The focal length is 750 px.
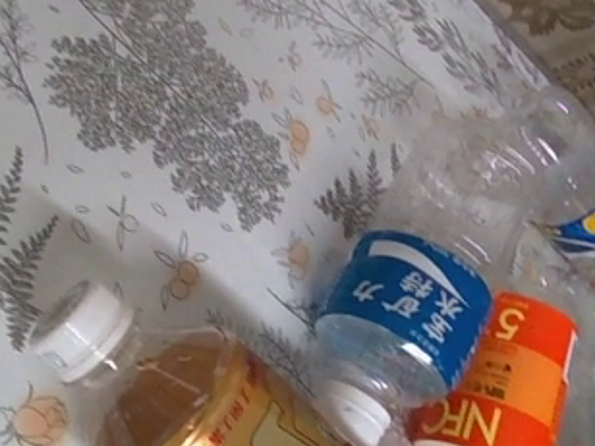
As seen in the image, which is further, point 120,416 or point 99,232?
point 99,232

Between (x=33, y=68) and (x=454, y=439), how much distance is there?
0.756 ft

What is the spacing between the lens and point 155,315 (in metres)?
0.288

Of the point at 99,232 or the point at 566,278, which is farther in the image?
the point at 566,278

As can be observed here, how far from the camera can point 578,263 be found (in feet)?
1.498

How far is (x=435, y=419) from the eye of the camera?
342 mm

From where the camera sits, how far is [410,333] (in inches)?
11.68

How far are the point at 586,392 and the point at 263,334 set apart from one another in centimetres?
24.7

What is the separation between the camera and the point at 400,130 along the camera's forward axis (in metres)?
0.409

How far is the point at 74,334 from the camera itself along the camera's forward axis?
21.9 cm

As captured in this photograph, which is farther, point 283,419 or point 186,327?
point 186,327

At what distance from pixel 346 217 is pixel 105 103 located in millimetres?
133

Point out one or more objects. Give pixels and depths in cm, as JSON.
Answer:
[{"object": "blue-labelled bottle", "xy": [396, 315], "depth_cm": 29.9}]

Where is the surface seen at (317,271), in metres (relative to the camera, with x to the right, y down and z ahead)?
(0.009, 0.022, 0.349)

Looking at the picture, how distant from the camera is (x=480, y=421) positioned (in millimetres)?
330

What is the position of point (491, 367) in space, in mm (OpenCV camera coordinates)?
(85, 64, 341)

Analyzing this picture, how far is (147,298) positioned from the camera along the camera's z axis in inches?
11.31

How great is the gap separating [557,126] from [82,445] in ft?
1.053
